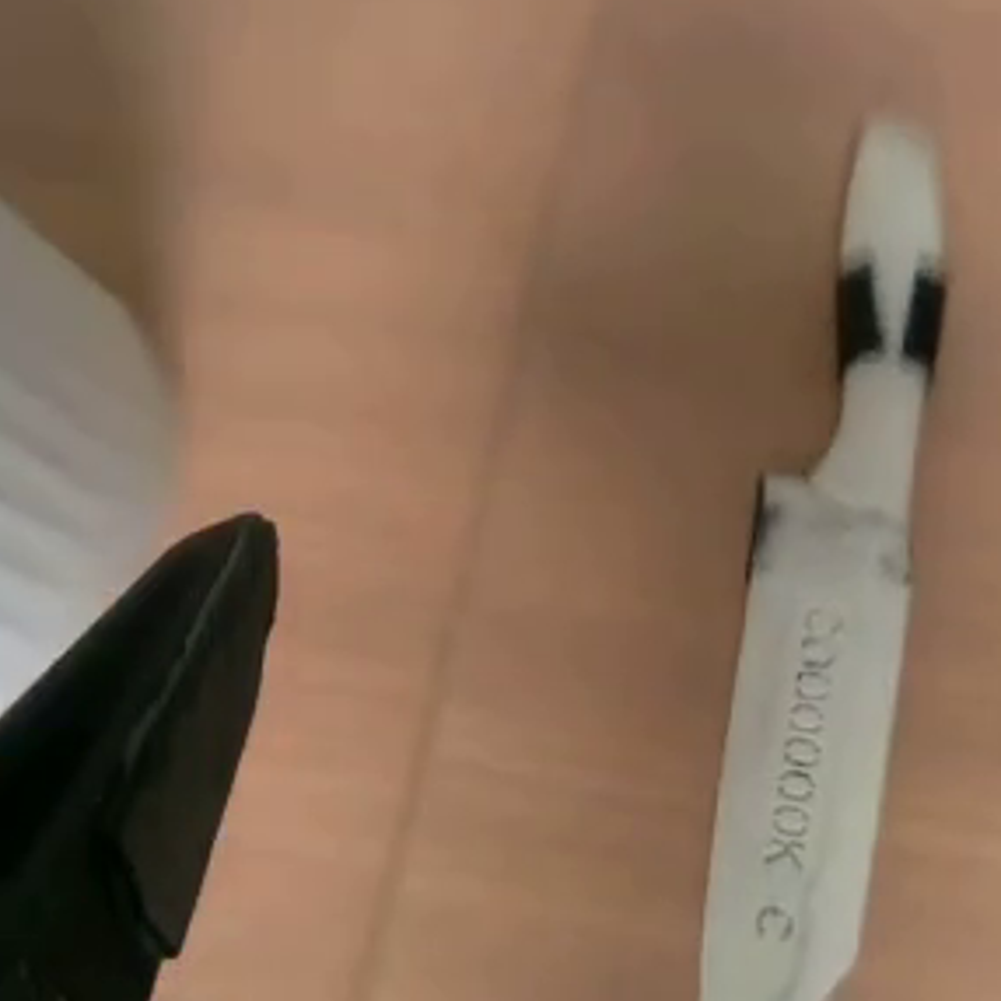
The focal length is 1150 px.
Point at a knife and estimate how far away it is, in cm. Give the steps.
Position in the image: (831, 572)
Opposite edges: (751, 598), (904, 618)
Size in the image = sqrt((904 - 751)**2 + (618 - 598)**2) = 154 px
Physical size ~ 4.2 cm
Distance from the camera = focal length * physical size / size in the image = 1150 * 4.2 / 154 = 31.4 cm
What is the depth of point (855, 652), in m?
0.313
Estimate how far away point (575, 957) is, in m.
0.311
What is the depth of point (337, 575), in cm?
34.7
